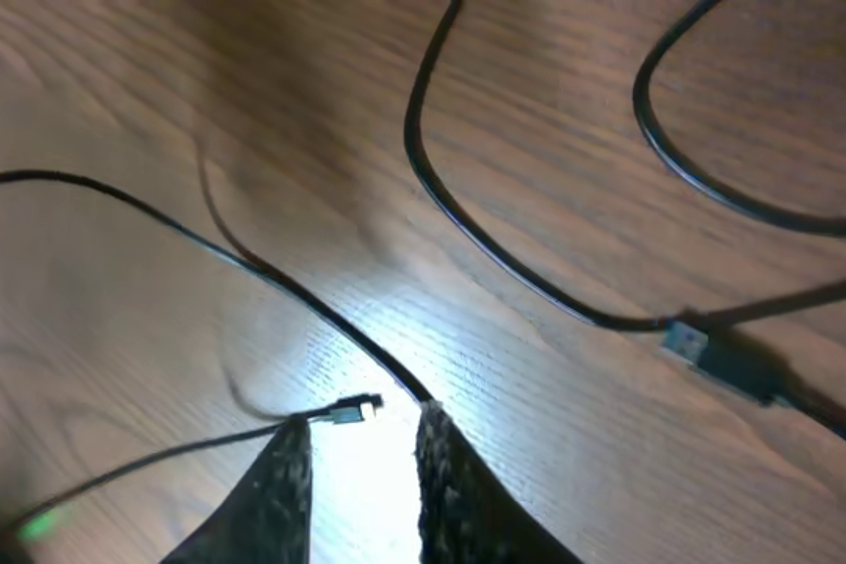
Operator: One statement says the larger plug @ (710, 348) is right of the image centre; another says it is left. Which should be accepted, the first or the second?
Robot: The first
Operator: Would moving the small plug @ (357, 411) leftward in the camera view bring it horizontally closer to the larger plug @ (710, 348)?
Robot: No
